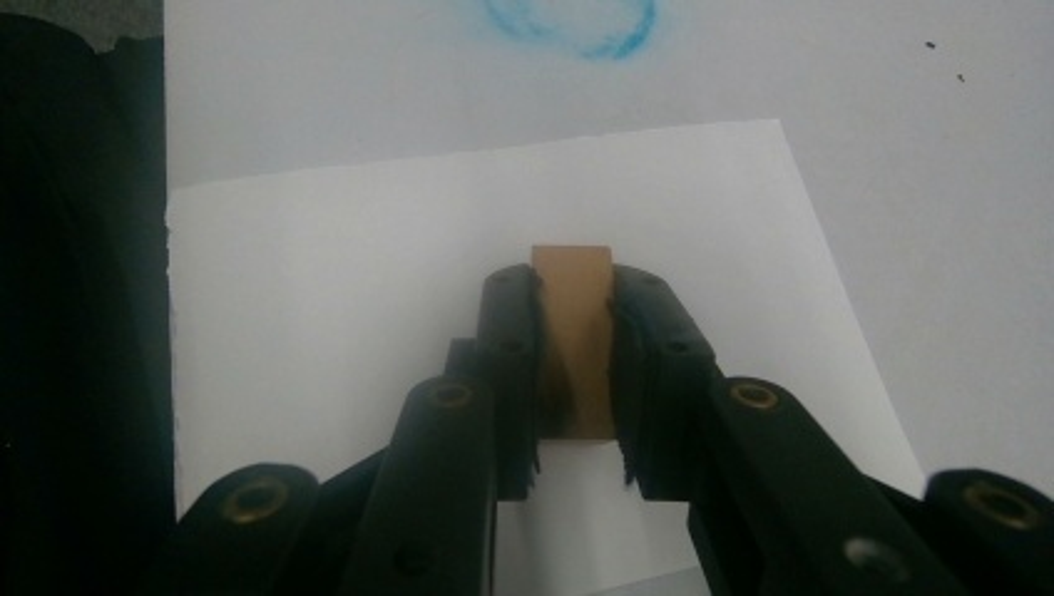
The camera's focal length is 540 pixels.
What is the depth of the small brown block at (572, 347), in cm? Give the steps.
Physical size ≈ 3.5 cm
Endpoints: (572, 247), (572, 438)
Size in the image = 438 - 247 = 191 px
Depth = focal length · physical size / size in the image = 540 · 3.5 / 191 = 9.9 cm
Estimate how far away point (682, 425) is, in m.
0.08
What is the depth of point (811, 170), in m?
0.14
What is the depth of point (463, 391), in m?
0.07
